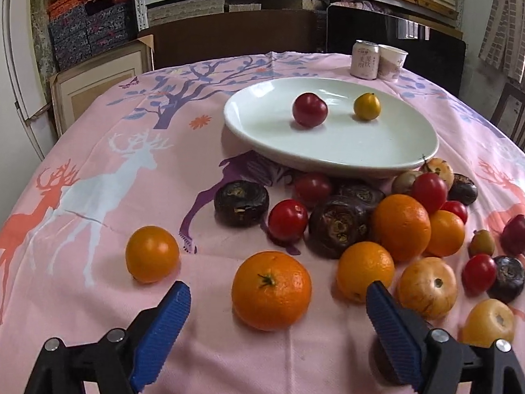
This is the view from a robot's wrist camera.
Which one is less deep in the scene, the white oval plate at (345,146) or the round orange-yellow fruit at (365,263)?
(A) the white oval plate
(B) the round orange-yellow fruit
B

Which would the camera see as farther away: the paper cup at (392,58) or the dark purple fruit at (241,203)?
(A) the paper cup
(B) the dark purple fruit
A

Roughly how far is the paper cup at (392,58) from the round orange-yellow fruit at (365,263) in the actual scene?
(A) 13.9 centimeters
(B) 54.0 centimeters
(C) 27.4 centimeters
(D) 7.0 centimeters
B

How wide is the dark purple fruit at (241,203), for grasping purposes?
(A) 2.3 centimeters
(B) 0.7 centimeters
(C) 4.1 centimeters
(D) 1.2 centimeters
C

